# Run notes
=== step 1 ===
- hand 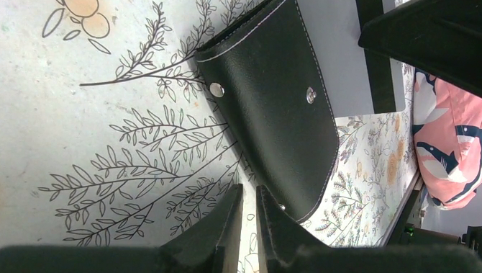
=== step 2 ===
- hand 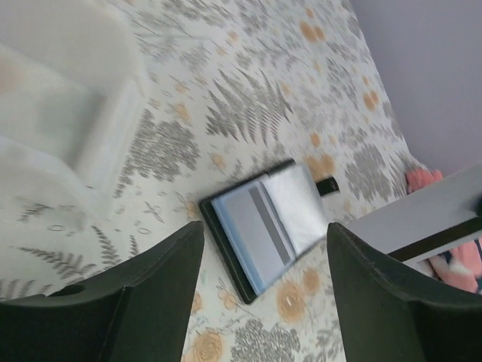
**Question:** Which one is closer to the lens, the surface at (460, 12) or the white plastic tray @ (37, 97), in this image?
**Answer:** The white plastic tray @ (37, 97).

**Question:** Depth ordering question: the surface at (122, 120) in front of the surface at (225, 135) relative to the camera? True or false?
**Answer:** True.

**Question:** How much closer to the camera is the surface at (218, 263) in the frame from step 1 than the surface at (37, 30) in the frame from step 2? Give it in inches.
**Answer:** 6.4 inches.

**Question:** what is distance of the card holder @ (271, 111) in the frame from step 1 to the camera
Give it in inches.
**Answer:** Roughly 5.6 inches.

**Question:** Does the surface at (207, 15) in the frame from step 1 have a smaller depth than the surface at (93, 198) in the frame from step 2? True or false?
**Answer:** True.

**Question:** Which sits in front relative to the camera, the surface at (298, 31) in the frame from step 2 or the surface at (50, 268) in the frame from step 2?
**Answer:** The surface at (50, 268) in the frame from step 2.

